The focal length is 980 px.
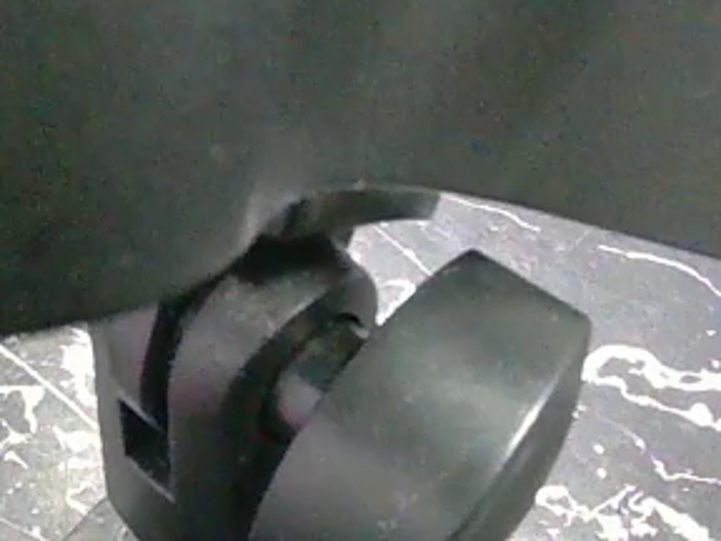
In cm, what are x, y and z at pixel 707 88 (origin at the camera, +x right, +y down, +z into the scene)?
(2.0, -1.1, 6.2)

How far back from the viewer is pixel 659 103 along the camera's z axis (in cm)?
6.1

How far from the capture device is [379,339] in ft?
0.215

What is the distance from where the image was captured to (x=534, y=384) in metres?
0.064

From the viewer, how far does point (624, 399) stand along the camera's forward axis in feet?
1.066

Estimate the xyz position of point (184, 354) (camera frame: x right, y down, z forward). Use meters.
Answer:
(-0.012, 0.006, 0.067)

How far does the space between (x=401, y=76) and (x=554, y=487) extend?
0.874 ft

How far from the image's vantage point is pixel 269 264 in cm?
6.9

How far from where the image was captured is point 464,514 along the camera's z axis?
6.3cm

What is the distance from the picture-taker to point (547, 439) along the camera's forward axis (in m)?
0.067

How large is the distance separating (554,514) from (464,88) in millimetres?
261

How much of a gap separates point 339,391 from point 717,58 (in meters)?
0.030

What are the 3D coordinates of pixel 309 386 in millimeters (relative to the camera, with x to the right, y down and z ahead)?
(-3, 8, 66)

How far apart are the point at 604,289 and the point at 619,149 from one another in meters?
0.294

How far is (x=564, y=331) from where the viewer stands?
68mm

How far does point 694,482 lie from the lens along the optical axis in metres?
0.314
